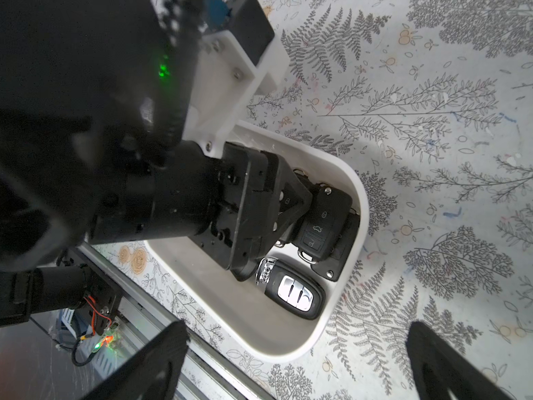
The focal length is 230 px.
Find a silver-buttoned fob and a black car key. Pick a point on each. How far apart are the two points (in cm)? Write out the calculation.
Silver-buttoned fob: at (296, 296), depth ≈ 22.7 cm
Black car key: at (321, 223), depth ≈ 20.9 cm
Gap in the image plane ≈ 7.3 cm
Depth gap = 22.7 − 20.9 = 1.8 cm
Straight-line distance = √(gap in the image plane² + depth gap²) = √(7.3² + 1.8²) = 7.5 cm
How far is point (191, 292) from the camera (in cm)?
21.9
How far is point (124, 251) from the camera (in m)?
0.380
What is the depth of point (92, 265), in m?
0.397
